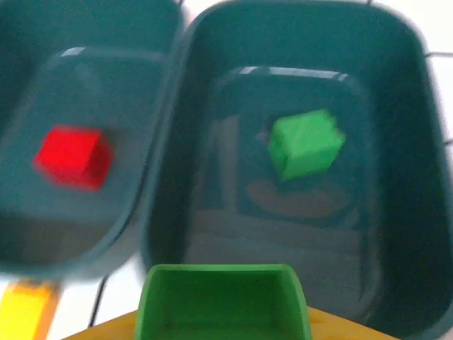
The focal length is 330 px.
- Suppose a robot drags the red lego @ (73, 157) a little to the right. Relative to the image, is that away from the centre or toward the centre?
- Toward the centre
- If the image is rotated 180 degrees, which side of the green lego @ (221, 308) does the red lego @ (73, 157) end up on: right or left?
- Right
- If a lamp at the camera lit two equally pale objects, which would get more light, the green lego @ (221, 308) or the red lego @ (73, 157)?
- The green lego
